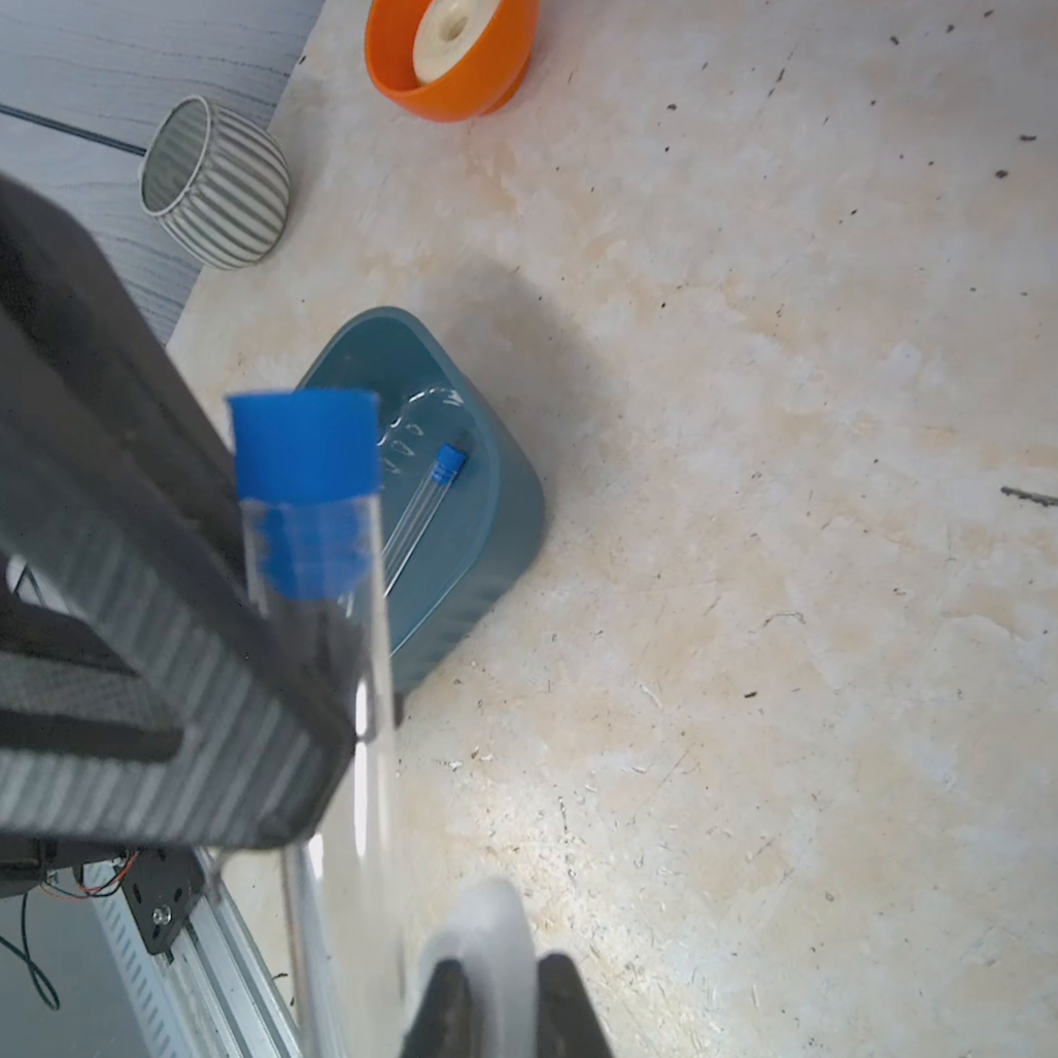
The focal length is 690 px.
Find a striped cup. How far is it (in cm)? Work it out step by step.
Pixel: (214, 182)
Opposite edges: (151, 142), (283, 230)
Span in pixels = √((283 - 151)² + (230 - 142)²) = 159 px
True span ≈ 10.9 cm
Distance from the camera = focal length × true span / span in pixels = 690 × 10.9 / 159 = 47.3 cm
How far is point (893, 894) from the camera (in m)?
0.259
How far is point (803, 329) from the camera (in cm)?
30.4
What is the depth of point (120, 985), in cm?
51.4
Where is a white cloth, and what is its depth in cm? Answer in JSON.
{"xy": [498, 975], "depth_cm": 8.8}
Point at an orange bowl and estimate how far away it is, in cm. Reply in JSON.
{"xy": [454, 39], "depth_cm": 38.8}
